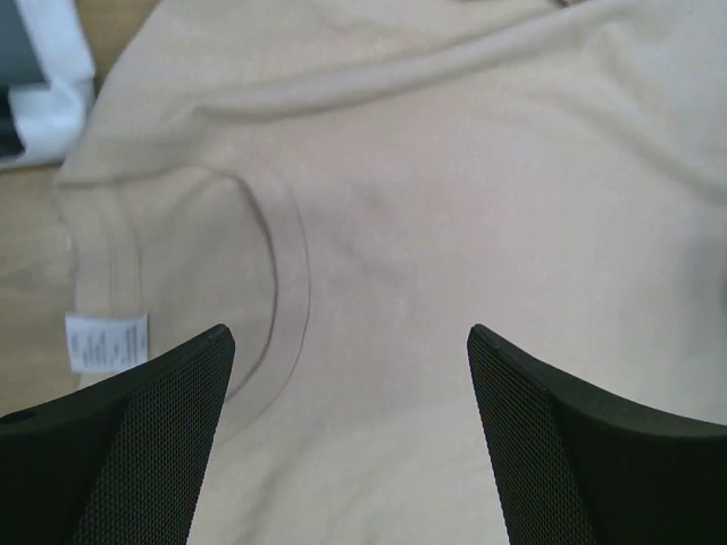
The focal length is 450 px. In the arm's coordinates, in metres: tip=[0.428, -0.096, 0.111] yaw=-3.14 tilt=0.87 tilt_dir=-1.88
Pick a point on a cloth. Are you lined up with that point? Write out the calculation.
Cloth: pixel (445, 165)
Spot straight below the gripper: (295, 304)
Error right in the image ≈ 0.089 m
Error up in the image ≈ 0.078 m
Image right, in the arm's axes = (cos(yaw), sin(yaw)) = (cos(-3.14), sin(-3.14)) = (-1.000, -0.002)
Image up, in the arm's axes = (-sin(yaw), cos(yaw)) = (0.002, -1.000)
Move = error right × image right + error up × image up = 0.089 × (-1.000, -0.002) + 0.078 × (0.002, -1.000) = (-0.089, -0.078) m
Goal = tip + move = (0.428, -0.096) + (-0.089, -0.078) = (0.339, -0.174) m
Distance to move = √((-0.089)² + (-0.078)²) = 0.118 m
Lined up (within 0.02 m)? 0.118 ≥ 0.02, so no
